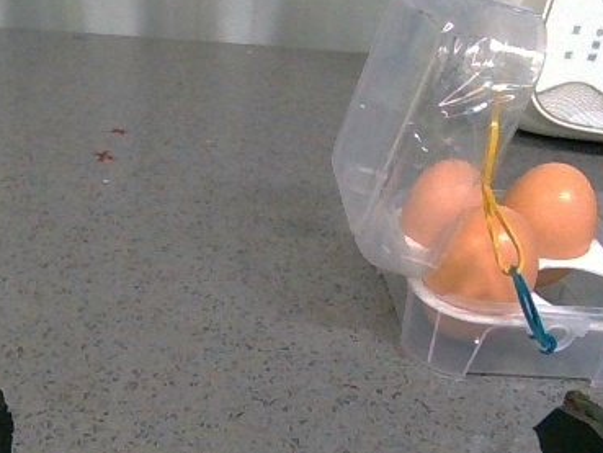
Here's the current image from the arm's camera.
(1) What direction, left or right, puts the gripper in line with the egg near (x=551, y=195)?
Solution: Right
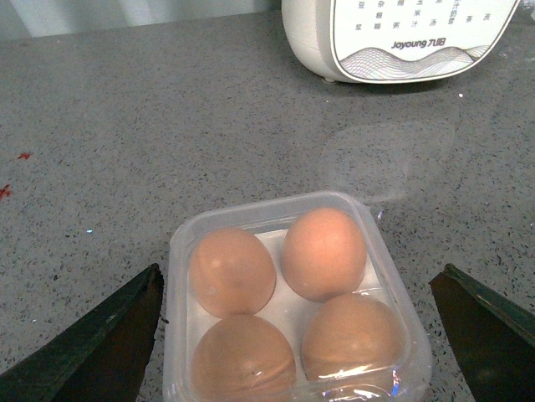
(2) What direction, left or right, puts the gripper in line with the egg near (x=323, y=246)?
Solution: Right
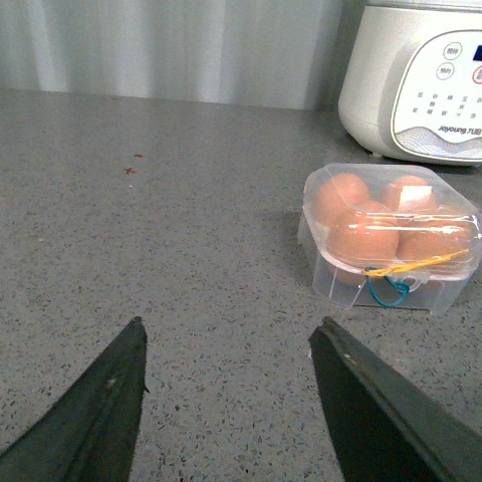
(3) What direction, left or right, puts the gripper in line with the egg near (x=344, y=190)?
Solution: Right
